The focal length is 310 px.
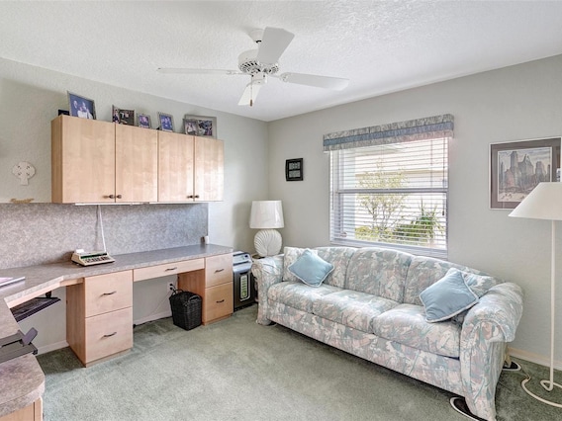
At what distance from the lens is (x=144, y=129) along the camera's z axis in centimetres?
314

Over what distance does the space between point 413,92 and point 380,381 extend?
2.73 metres

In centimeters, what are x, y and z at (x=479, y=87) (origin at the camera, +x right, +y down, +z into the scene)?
(179, -111, 282)

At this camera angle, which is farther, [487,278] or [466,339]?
[487,278]

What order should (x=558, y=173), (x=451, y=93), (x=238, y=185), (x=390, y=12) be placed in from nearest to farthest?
(x=390, y=12)
(x=558, y=173)
(x=451, y=93)
(x=238, y=185)

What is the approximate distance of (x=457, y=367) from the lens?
206 cm

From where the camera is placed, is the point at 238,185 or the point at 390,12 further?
the point at 238,185

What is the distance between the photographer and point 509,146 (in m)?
2.67

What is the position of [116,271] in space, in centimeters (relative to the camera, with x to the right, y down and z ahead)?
(-143, 53, 273)

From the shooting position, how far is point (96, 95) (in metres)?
3.08

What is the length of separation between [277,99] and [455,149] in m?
1.97

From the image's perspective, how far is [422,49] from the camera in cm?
240

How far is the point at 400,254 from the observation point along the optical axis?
3090 mm

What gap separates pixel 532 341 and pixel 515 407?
2.66 feet

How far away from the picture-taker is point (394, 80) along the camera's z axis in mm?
3042

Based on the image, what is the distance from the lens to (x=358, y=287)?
3.18 metres

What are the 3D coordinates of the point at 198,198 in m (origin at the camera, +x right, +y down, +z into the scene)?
(-0.94, -0.14, 3.57)

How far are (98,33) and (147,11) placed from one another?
0.51 metres

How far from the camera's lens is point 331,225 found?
3998mm

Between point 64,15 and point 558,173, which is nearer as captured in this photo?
point 64,15

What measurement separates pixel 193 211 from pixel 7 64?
7.00 ft

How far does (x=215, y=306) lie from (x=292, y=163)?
2.16 meters

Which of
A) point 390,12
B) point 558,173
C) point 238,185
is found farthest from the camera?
point 238,185
